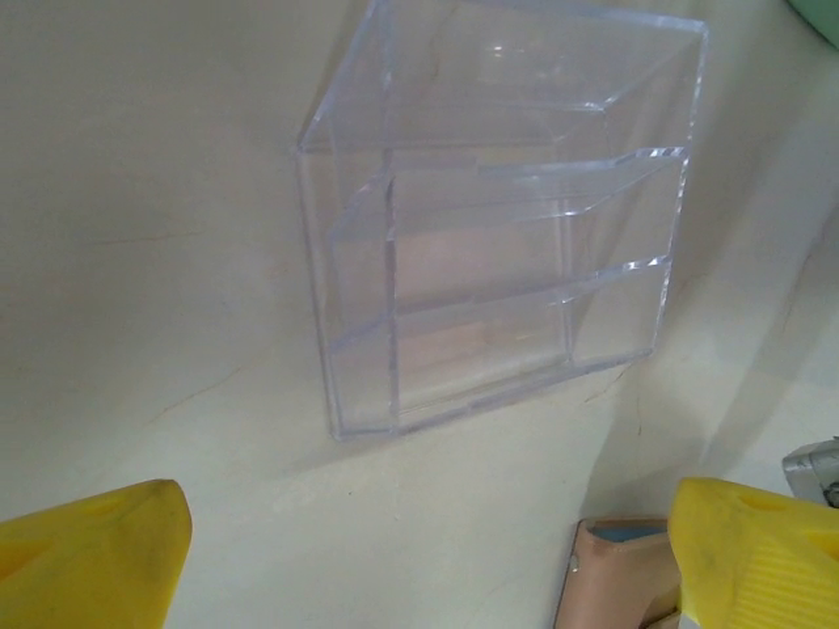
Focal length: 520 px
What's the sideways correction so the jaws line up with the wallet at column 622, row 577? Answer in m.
right by 0.086 meters
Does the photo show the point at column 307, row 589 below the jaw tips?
yes
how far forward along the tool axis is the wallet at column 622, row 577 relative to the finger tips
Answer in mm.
83 millimeters
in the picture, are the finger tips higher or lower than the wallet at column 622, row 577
higher
